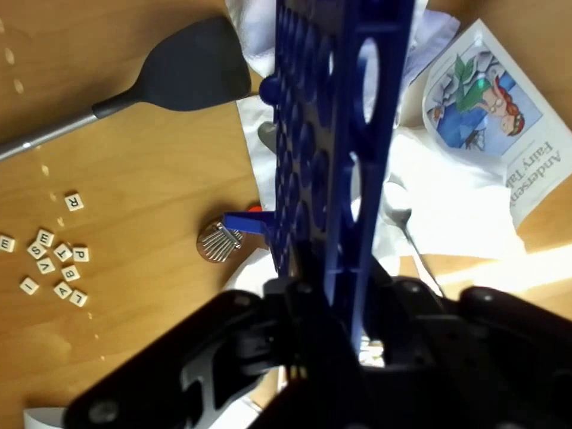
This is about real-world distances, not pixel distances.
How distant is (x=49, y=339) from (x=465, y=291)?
62.6 centimetres

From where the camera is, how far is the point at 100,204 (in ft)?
1.78

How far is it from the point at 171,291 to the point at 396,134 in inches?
13.61

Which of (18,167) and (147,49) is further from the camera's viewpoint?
(18,167)

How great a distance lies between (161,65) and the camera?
1.535 feet

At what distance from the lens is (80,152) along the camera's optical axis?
0.53 m

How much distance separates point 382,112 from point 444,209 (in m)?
0.43

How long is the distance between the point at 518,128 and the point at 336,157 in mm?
451

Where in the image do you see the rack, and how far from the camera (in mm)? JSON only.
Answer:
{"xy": [375, 145], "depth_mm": 113}

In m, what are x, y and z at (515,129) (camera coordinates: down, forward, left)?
(-0.092, 0.494, -0.247)

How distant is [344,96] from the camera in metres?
0.11

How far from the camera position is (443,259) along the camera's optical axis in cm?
56.5

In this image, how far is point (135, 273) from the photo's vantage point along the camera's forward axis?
570 mm

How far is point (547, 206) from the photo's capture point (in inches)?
21.48

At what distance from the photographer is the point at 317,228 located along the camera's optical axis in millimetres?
142

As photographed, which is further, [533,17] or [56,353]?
[56,353]

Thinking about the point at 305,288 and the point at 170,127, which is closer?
the point at 305,288

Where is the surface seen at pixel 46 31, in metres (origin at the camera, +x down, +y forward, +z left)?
(-0.211, 0.487, 0.277)
